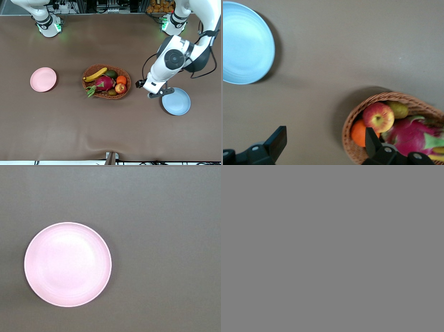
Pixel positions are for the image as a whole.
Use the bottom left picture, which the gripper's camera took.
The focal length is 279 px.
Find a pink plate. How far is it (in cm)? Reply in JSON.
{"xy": [67, 263], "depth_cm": 64.4}
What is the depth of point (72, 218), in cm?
64.1
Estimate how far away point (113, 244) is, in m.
0.65
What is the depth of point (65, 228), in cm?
63.2
